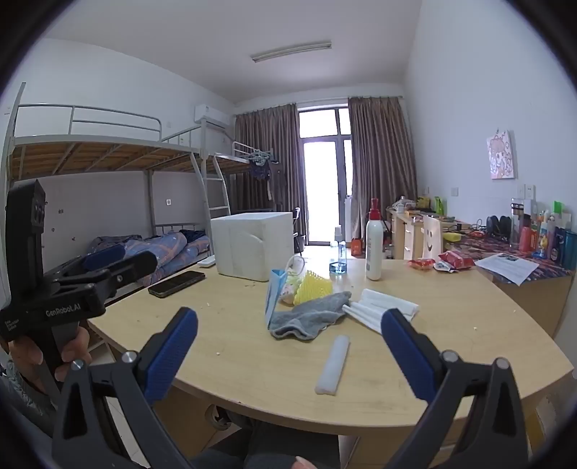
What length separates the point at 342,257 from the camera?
0.582 meters

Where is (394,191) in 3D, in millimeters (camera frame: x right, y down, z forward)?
(1790, -927, 3367)

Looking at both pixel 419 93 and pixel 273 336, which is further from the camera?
pixel 419 93

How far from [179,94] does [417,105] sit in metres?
3.648

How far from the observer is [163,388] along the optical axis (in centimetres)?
6.4

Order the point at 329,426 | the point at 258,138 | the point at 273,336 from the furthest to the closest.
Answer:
the point at 258,138
the point at 273,336
the point at 329,426

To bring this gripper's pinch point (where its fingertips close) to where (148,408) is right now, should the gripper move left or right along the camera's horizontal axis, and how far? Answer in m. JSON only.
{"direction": "left", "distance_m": 0.042}

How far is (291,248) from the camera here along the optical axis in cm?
67.6

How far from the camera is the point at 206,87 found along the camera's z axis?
3076 mm

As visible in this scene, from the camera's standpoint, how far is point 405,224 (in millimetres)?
1865

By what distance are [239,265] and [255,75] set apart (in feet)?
12.531

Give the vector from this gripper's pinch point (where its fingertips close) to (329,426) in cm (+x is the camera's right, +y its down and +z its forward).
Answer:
(3.9, 14.4, 3.4)

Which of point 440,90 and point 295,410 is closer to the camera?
point 295,410

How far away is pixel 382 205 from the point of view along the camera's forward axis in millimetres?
3472

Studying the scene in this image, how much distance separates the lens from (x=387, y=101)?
120.12 inches

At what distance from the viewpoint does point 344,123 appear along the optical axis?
3.558 meters

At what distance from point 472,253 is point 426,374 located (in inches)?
34.71

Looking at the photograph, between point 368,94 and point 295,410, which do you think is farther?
point 368,94

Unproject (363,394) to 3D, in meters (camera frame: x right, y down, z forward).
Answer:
(0.082, 0.165, 0.195)

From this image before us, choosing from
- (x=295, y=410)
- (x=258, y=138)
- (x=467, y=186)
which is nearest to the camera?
(x=295, y=410)

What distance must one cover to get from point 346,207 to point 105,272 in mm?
3970

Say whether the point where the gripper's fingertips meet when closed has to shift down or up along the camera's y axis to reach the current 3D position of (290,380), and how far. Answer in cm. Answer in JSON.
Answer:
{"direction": "down", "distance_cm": 12.5}

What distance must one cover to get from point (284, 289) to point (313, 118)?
4157 mm

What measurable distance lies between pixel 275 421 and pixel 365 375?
0.391 ft

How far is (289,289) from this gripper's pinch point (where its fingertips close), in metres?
0.307

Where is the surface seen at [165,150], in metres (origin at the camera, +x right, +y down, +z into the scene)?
(-1.108, -0.857, 1.626)

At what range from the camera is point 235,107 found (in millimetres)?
3976
